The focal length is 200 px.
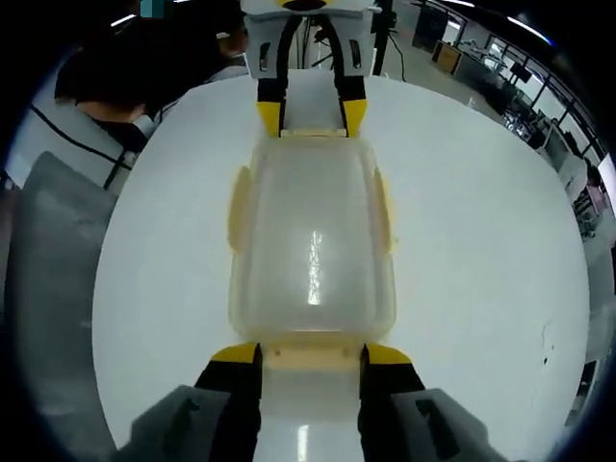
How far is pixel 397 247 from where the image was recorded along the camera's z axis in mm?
147

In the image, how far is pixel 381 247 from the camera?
0.448 ft

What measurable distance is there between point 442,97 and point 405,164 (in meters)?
0.282

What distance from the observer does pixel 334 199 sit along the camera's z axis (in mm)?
146

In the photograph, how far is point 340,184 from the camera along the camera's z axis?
0.151 meters

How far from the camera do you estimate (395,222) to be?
0.154 metres

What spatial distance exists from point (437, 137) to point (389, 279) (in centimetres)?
21.6

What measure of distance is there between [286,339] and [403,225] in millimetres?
125

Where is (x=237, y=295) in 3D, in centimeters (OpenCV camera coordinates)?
(-4.8, 3.3, 12.6)

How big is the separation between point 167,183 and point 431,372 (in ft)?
0.997

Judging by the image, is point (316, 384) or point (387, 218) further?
point (387, 218)

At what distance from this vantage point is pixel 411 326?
0.418ft

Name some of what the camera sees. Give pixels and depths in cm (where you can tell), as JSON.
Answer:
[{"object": "clear plastic container", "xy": [310, 241]}, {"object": "round white table", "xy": [482, 241], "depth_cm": 15.1}]

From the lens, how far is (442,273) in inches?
5.54

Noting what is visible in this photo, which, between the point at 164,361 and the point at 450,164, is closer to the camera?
the point at 164,361

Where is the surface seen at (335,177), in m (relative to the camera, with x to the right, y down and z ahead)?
(0.020, -0.054, 0.153)

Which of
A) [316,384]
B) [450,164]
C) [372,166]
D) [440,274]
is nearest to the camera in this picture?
[316,384]

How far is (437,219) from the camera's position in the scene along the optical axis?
158mm
